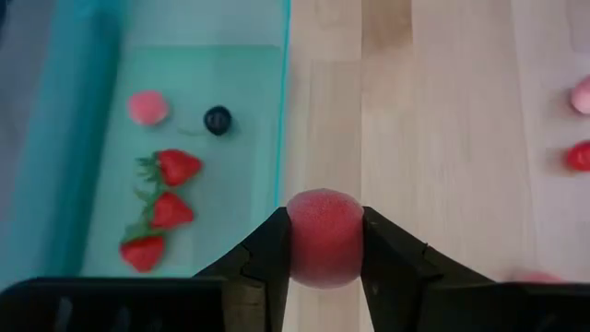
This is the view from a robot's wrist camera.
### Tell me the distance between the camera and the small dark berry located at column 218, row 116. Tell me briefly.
About 10.0in.

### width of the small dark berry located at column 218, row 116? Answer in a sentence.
That'd be about 0.9in.

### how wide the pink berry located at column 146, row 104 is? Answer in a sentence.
That'd be about 1.2in.

